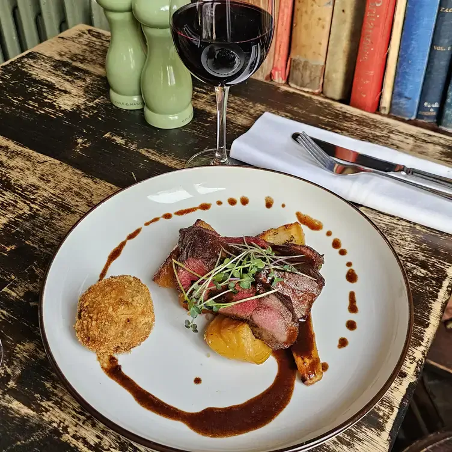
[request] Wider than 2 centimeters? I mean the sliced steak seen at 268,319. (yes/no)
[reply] Yes
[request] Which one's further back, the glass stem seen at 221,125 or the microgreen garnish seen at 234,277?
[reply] The glass stem
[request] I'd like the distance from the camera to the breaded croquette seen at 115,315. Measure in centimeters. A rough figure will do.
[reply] Roughly 50 centimeters
